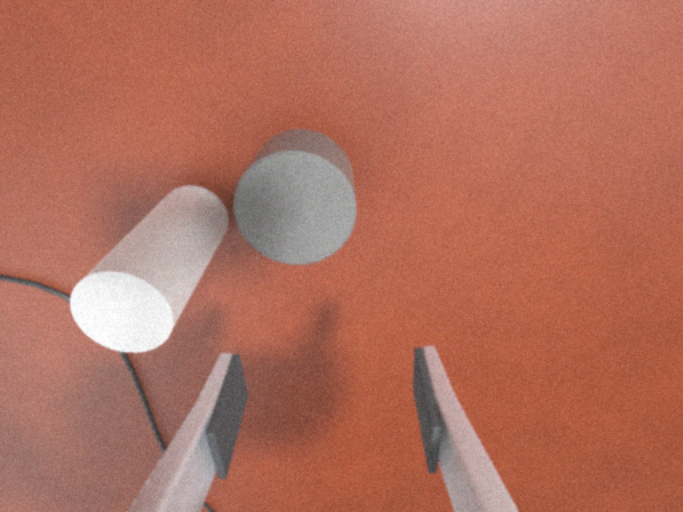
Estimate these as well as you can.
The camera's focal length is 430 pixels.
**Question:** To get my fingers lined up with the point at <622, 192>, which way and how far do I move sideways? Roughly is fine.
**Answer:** right: 6 in

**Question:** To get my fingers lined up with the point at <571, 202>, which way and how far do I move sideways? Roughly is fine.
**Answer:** right: 5 in

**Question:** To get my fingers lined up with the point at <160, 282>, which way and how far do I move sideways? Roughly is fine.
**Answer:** left: 2 in

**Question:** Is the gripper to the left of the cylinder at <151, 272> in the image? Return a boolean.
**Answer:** false

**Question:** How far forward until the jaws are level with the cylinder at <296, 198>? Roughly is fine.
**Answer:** 2 in

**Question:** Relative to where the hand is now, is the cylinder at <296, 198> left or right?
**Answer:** left

